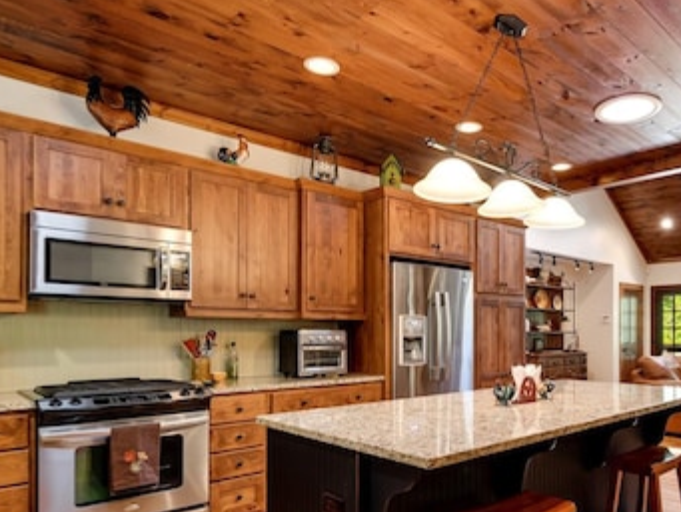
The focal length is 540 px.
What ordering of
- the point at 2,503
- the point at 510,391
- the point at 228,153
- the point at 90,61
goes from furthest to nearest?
the point at 228,153
the point at 90,61
the point at 2,503
the point at 510,391

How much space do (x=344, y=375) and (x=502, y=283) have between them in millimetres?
1840

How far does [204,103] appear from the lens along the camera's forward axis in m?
3.95

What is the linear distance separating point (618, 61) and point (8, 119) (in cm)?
323

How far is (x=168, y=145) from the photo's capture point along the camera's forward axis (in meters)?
4.05

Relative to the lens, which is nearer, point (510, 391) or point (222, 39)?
point (510, 391)

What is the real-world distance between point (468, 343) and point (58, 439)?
292 centimetres

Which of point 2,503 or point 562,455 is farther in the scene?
point 2,503

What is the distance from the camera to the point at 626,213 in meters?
8.38

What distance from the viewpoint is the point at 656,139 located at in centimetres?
399

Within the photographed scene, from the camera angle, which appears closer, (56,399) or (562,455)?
(562,455)

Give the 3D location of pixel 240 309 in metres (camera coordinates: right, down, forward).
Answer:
(-0.63, 0.38, 3.86)

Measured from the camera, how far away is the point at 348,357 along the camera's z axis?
444 cm

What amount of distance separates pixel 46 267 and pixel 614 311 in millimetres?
7770

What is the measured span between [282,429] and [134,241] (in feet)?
6.52

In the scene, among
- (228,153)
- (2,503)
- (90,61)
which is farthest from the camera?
(228,153)

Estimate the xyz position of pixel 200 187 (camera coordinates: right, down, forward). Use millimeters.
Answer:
(-843, -417, 3818)

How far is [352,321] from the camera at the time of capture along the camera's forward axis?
4.41 metres

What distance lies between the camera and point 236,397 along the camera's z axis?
137 inches

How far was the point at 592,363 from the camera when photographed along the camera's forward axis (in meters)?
8.24

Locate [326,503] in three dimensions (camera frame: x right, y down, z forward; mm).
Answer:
(-42, 836, 1786)

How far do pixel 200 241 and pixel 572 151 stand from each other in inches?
119

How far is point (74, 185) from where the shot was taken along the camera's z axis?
11.3ft
